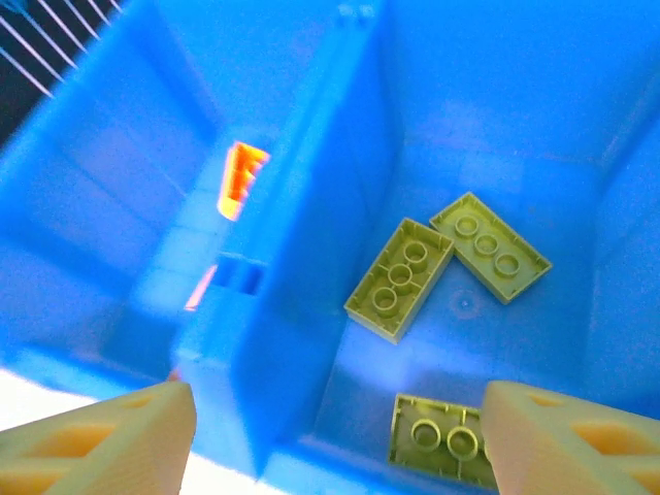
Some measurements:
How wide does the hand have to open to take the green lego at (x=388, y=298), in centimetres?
To fit around the green lego at (x=388, y=298), the fingers should spread 3.5 cm.

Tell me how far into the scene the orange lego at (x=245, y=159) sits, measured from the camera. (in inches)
Looking through the camera, the orange lego at (x=245, y=159) is about 10.7 in away.

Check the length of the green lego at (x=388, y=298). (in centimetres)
The real-world length of the green lego at (x=388, y=298) comes to approximately 6.7 cm.

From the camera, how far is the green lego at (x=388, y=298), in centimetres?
From the lens, the green lego at (x=388, y=298) is about 23.2 cm away.

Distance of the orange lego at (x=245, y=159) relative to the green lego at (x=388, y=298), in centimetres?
The straight-line distance between the green lego at (x=388, y=298) and the orange lego at (x=245, y=159) is 13.4 cm.

